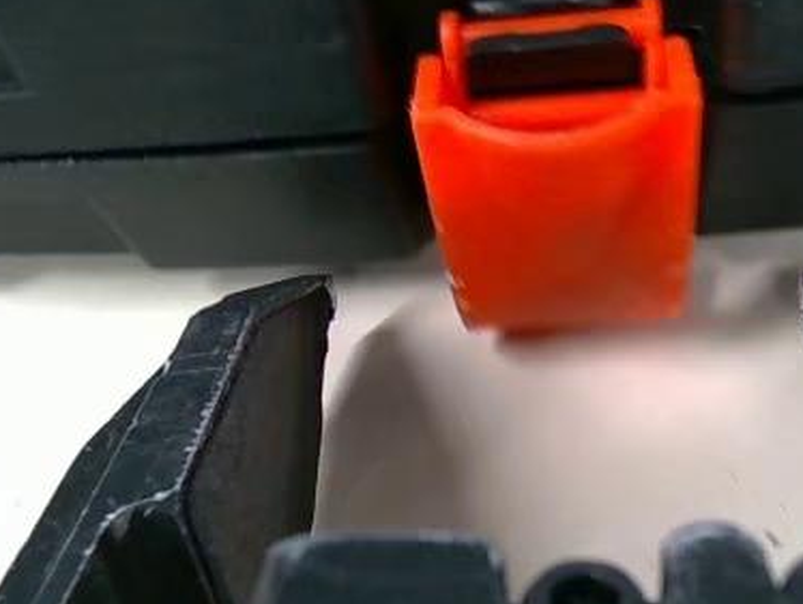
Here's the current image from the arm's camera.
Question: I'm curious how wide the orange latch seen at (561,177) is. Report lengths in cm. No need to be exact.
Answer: Something like 3 centimeters.

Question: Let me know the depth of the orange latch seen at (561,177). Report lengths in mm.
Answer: About 85 millimeters from the camera.

